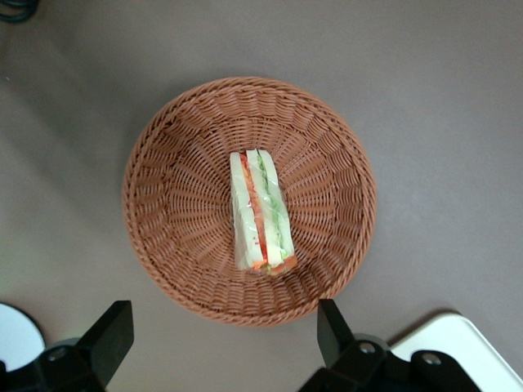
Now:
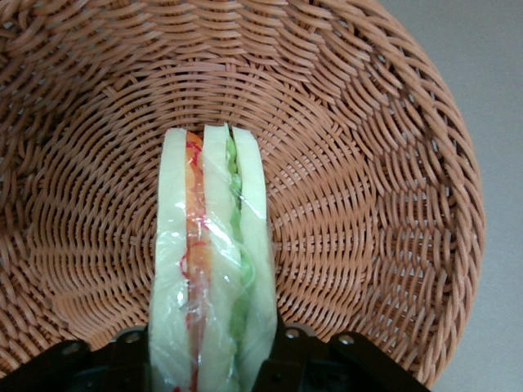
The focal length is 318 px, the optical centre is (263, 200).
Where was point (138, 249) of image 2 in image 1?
[220, 211]
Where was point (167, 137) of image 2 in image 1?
[231, 157]
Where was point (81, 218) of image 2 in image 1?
[192, 199]
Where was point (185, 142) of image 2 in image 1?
[239, 158]
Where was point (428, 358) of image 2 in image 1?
[357, 247]
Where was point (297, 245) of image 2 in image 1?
[295, 202]
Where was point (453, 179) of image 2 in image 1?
[356, 165]
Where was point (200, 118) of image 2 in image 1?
[243, 146]
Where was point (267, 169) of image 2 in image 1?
[277, 166]
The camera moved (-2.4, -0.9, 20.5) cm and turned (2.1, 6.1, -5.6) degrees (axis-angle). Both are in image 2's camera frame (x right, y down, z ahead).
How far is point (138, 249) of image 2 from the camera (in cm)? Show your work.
In image 1: (220, 211)
Lens distortion: small
With the camera's turn undone = (220, 211) rotated by (-2.1, -6.1, 5.6) degrees = (183, 217)
Parallax in x = 183 − 138 = 45 px
Pixels from centre = 183 − 263 = -80 px
Depth = (focal length × move right − pixels from centre × move ahead) ÷ parallax = (318 × (-2.4) − (-80) × 20.5) ÷ 45 = (-763.2 − (-1640)) ÷ 45 = 876.8 ÷ 45 = 19.5 cm
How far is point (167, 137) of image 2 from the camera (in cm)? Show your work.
In image 1: (231, 157)
Lens distortion: small
With the camera's turn undone = (231, 157) rotated by (-2.1, -6.1, 5.6) degrees = (200, 164)
Parallax in x = 200 − 167 = 33 px
Pixels from centre = 200 − 263 = -63 px
Depth = (focal length × move right − pixels from centre × move ahead) ÷ parallax = (318 × (-2.4) − (-63) × 20.5) ÷ 33 = (-763.2 − (-1291.5)) ÷ 33 = 528.3 ÷ 33 = 16.0 cm
